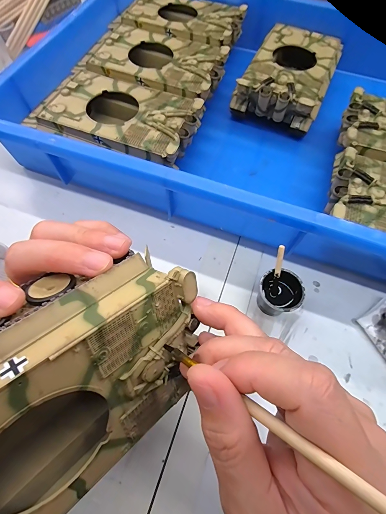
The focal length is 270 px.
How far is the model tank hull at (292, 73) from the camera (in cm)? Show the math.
Opposite edges: (304, 29), (267, 120)
True size ≈ 12.9 cm
Size in the image = √((304 − 267)² + (120 − 29)²) = 98 px
Depth = focal length × true size ÷ size in the image = 270 × 12.9 ÷ 98 = 35.5 cm
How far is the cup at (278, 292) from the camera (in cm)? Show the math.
Opposite edges: (257, 293), (305, 293)
True size ≈ 4.2 cm
Size in the image = 305 − 257 = 48 px
Depth = focal length × true size ÷ size in the image = 270 × 4.2 ÷ 48 = 23.6 cm
